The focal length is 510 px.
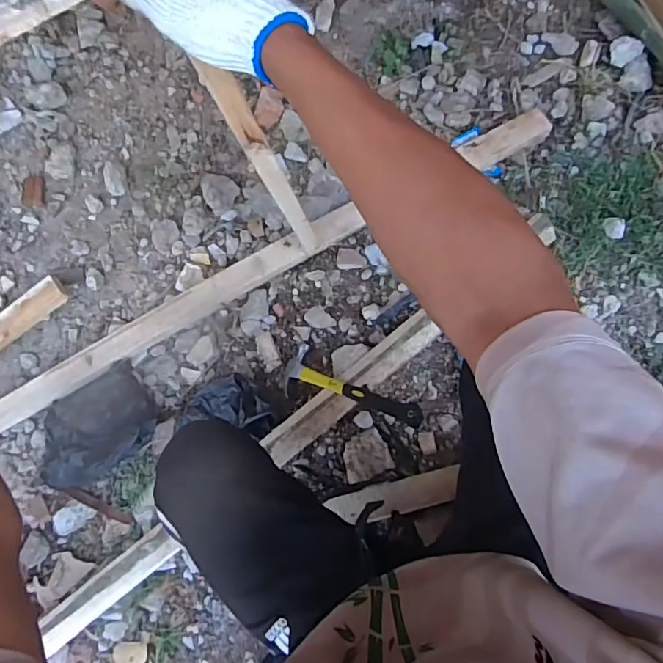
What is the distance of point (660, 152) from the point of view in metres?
0.871

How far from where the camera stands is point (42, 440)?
919mm

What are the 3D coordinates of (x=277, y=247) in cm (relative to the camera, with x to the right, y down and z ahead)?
(-9.4, -14.7, 88.9)

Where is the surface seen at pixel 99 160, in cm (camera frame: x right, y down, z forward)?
(-45.6, -33.6, 99.7)

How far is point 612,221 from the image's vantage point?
83.9 centimetres

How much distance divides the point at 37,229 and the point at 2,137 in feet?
0.725

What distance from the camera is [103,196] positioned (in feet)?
3.244

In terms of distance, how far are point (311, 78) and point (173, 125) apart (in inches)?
30.13

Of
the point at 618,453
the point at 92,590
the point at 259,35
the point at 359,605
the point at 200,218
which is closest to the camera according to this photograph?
the point at 618,453

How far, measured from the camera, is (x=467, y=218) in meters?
0.292

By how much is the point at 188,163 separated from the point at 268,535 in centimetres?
70.5

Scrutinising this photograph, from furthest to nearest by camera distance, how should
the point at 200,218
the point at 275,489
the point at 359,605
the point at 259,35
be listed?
the point at 200,218 > the point at 275,489 > the point at 359,605 > the point at 259,35

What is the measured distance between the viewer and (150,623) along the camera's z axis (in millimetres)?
826

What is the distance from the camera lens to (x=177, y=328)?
2.946ft

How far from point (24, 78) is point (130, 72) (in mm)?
218

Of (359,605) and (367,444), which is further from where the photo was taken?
(367,444)

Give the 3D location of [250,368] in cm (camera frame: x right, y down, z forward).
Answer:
(-14.1, 6.5, 88.7)

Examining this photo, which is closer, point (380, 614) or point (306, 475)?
point (380, 614)

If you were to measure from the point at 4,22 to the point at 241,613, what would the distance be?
0.576 metres

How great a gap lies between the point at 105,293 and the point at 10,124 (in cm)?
42.8

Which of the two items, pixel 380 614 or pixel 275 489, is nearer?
pixel 380 614

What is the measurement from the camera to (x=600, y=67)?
0.912 meters

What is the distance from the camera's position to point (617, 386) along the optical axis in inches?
9.43
